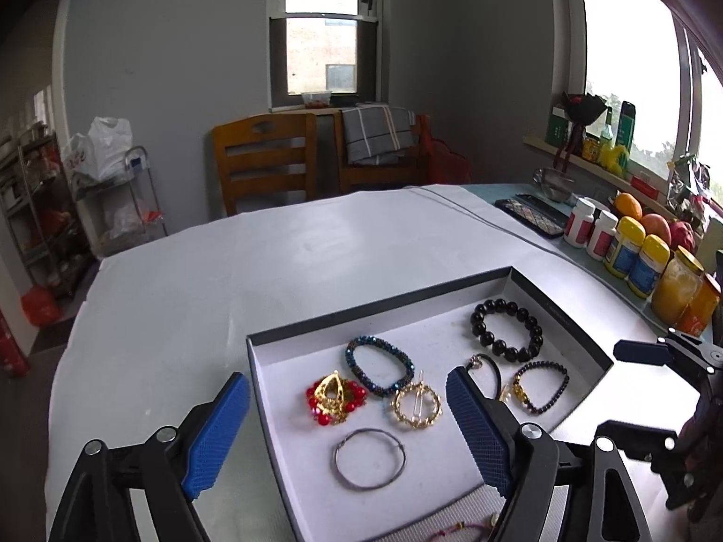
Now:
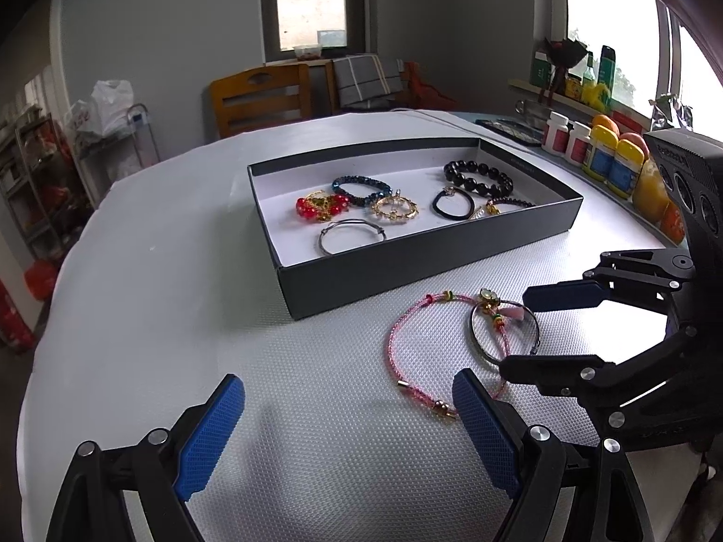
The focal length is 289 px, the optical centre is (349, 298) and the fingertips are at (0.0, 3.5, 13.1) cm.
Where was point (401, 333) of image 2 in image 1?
out of view
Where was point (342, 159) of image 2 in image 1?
[357, 320]
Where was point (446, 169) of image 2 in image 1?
[474, 319]
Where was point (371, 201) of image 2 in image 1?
[391, 394]
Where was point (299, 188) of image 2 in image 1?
[307, 352]
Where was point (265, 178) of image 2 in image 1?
[267, 347]
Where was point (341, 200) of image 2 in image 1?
[358, 393]
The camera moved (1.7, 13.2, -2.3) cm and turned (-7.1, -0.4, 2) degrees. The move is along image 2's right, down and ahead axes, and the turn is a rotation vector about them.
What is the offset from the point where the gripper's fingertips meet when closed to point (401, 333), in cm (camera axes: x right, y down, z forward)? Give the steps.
Same point in image 1: out of view, so can't triangulate
Estimated depth ~ 15.9 cm
Right of the camera = (x - centre x) * depth / focal length = (401 - 349) * 15.9 / 289 = 2.9 cm
Down from the camera = (y - centre y) * depth / focal length = (333 - 298) * 15.9 / 289 = 1.9 cm
From the fingertips = (right, down, depth) - fingertips = (2.9, 1.9, 15.9) - (0.0, 3.5, 13.1) = (2.9, -1.6, 2.8) cm
Between the fingers? no
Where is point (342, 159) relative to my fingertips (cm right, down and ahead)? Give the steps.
Same point in image 1: (357, 320)
Lens distortion: too large to triangulate
Estimated depth ~ 27.5 cm
Right of the camera ~ -0.8 cm
Down from the camera ~ -14.3 cm
From the fingertips = (right, down, depth) - fingertips = (-0.8, -14.3, 27.5) - (0.0, 3.5, 13.1) = (-0.8, -17.8, 14.4) cm
Between the fingers? no
